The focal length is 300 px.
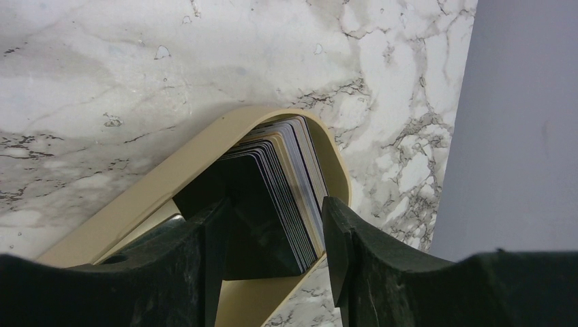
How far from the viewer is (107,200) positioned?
144 mm

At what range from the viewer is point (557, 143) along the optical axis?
29.4 centimetres

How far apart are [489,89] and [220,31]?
0.32 meters

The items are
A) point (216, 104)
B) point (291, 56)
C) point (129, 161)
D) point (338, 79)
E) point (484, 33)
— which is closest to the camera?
point (129, 161)

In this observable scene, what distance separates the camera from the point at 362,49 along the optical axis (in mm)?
227

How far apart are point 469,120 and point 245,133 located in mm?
328

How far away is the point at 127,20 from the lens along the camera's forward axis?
5.23 inches

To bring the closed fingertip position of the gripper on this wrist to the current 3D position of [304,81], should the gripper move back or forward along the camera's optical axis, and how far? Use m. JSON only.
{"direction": "forward", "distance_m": 0.051}

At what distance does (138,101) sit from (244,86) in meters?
0.06

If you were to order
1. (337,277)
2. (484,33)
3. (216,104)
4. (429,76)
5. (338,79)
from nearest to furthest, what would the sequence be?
(337,277)
(216,104)
(338,79)
(429,76)
(484,33)

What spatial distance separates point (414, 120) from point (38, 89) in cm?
28.5

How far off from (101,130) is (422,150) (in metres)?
0.29

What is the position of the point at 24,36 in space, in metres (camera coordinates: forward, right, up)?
(0.114, -0.104, 0.050)

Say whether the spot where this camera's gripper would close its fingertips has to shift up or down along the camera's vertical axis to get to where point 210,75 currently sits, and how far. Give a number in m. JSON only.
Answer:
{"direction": "up", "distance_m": 0.068}

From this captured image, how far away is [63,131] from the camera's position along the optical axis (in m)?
0.13

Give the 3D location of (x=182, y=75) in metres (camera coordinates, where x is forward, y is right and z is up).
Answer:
(0.153, -0.056, 0.046)

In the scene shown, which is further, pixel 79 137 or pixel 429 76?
pixel 429 76

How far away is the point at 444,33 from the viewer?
0.29 m

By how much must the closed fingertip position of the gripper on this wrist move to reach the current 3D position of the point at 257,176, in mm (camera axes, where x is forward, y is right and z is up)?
(-13, -8, 13)

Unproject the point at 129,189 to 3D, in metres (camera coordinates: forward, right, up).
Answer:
(0.141, -0.078, -0.012)

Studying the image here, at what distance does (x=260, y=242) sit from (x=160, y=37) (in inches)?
4.46

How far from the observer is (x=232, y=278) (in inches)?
6.57

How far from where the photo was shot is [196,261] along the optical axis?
0.302 ft

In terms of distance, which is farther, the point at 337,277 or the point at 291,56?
the point at 291,56

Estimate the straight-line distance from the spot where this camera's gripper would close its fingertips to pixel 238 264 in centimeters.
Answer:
4.4

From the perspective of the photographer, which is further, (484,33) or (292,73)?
(484,33)

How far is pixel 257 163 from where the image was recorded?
0.13m
